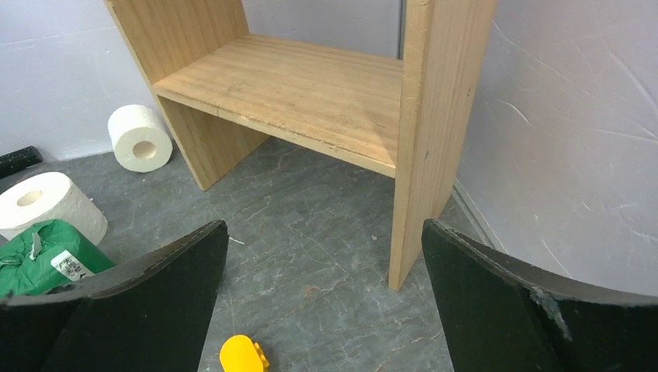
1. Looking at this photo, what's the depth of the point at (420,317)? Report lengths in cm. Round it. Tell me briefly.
The distance between the lens and the point at (420,317) is 42 centimetres.
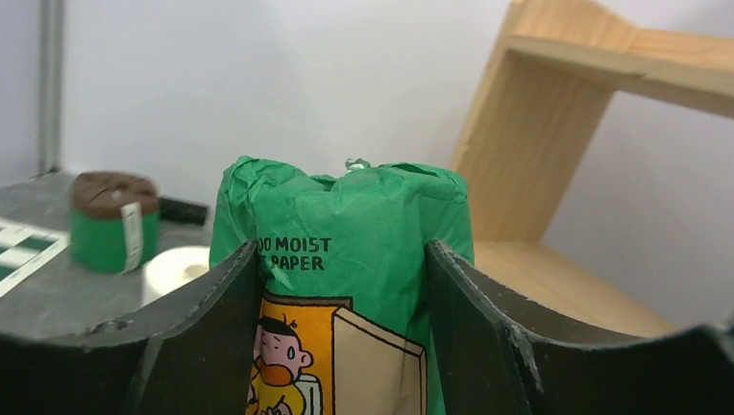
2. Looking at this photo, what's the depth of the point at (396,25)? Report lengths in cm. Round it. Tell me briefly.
The distance between the lens and the point at (396,25) is 60 centimetres.
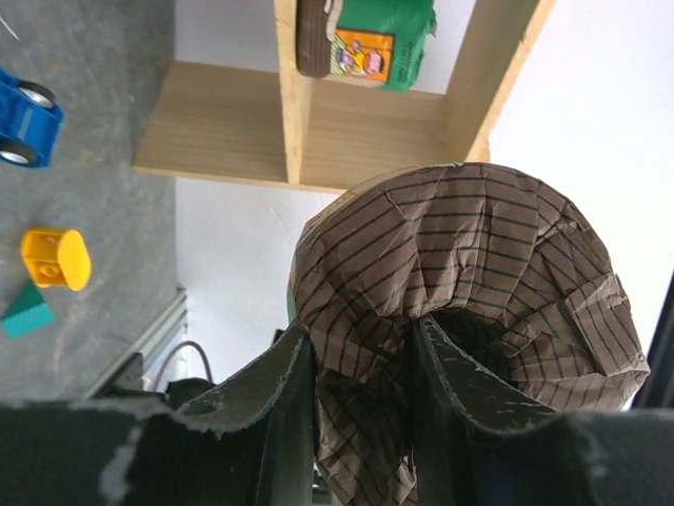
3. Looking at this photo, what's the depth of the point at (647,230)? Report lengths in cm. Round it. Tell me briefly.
The distance between the lens and the point at (647,230) is 81 centimetres.
